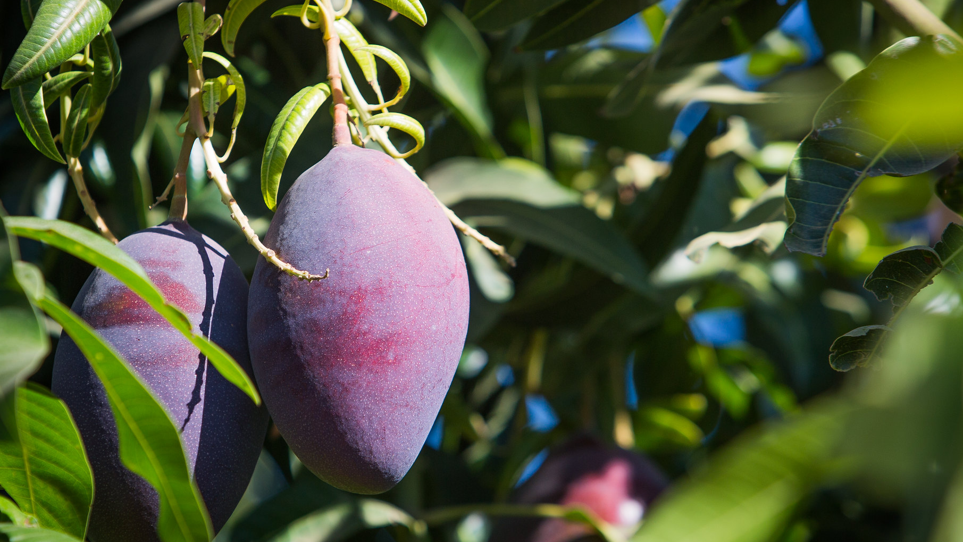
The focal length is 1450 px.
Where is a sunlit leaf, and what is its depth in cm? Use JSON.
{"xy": [287, 136], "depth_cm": 50.0}
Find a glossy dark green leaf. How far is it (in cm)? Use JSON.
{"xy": [148, 446], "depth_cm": 44.0}
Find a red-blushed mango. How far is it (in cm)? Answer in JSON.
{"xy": [170, 380], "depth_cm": 49.4}
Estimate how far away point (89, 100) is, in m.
0.536
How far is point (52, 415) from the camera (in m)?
0.469
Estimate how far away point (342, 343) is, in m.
0.486
